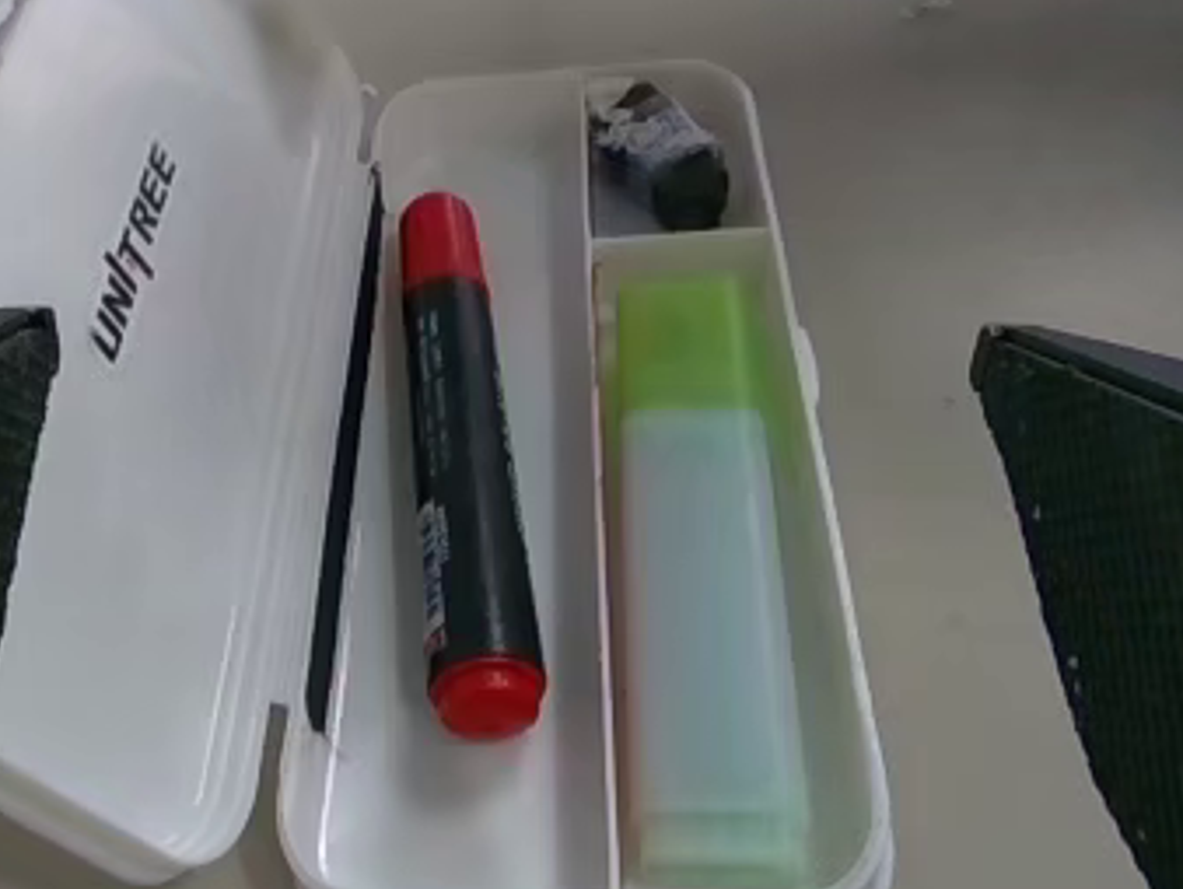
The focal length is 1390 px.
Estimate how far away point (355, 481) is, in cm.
25.9
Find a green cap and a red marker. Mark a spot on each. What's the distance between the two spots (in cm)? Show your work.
Green cap: at (684, 330), depth ≈ 26.1 cm
Red marker: at (481, 635), depth ≈ 21.3 cm
Offset across the image ≈ 6.0 cm
Depth offset = 26.1 - 21.3 = 4.8 cm
Distance = sqrt(offset across the image^2 + depth offset^2) = sqrt(6.0^2 + 4.8^2) = 7.7 cm
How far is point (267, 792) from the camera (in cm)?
21.8
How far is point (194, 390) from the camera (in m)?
0.237
